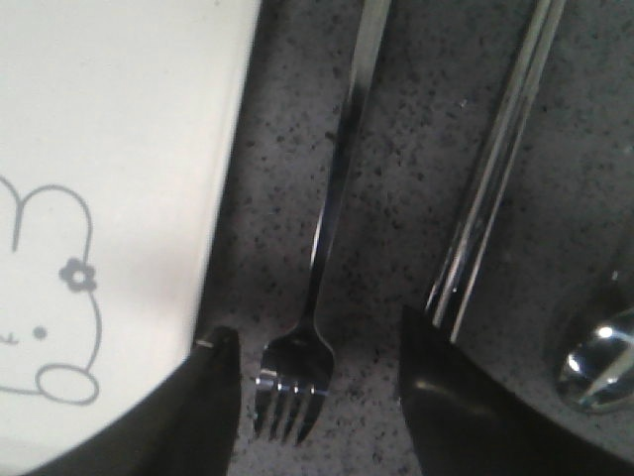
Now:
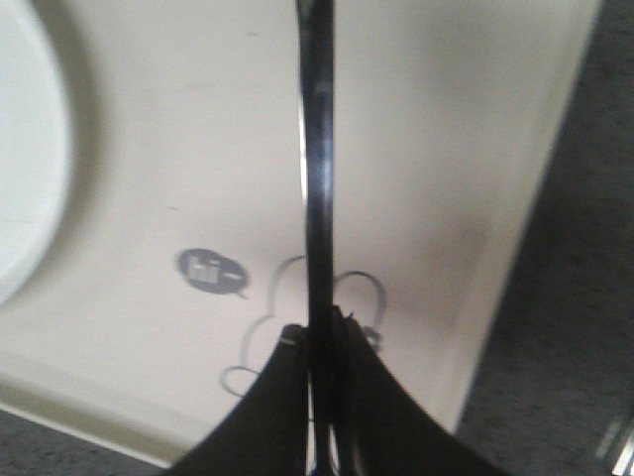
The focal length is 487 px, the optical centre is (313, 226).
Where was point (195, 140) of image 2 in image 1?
out of view
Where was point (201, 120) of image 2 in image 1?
out of view
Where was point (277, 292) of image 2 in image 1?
out of view
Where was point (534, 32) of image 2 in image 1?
out of view
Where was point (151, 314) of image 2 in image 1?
out of view
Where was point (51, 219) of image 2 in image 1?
out of view
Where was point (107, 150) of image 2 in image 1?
out of view
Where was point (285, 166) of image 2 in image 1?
out of view
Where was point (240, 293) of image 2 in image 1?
out of view
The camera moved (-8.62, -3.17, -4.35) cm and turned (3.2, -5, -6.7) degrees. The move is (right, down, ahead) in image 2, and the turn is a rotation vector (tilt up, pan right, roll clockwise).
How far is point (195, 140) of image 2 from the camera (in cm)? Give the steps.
In image 1: out of view, so can't triangulate
Estimated depth ≈ 20.4 cm
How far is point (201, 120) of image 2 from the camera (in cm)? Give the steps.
In image 1: out of view, so can't triangulate
Estimated depth ≈ 20.2 cm
